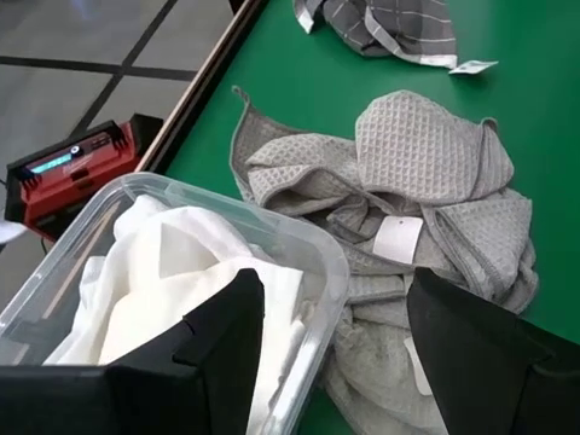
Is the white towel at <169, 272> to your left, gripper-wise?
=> Yes
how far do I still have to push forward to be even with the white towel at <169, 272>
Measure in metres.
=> 0.112 m
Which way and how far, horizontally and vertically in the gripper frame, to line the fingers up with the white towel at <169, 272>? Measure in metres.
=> 0.087 m left, 0.053 m down
